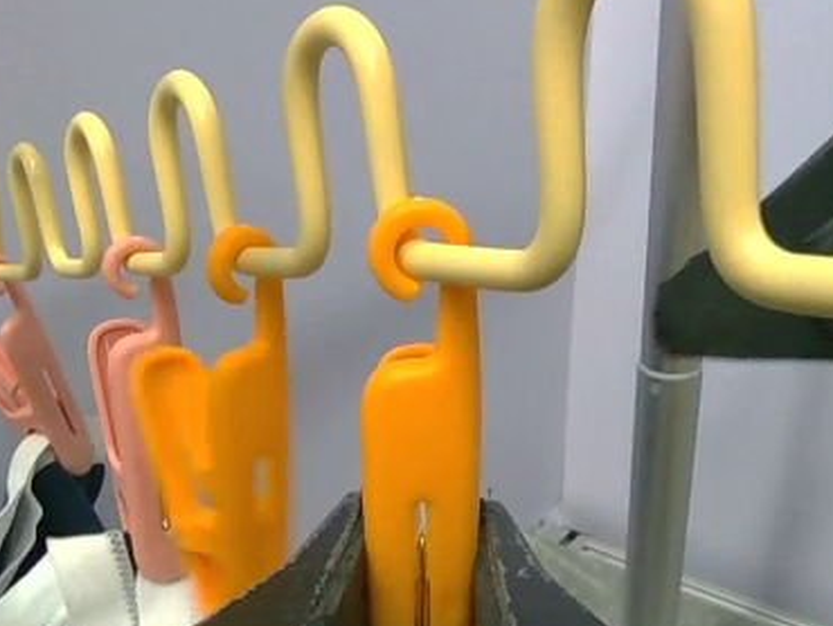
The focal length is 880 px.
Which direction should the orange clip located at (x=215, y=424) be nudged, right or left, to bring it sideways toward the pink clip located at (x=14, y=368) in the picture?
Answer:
left
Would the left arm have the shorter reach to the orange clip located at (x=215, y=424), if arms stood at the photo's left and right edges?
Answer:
yes
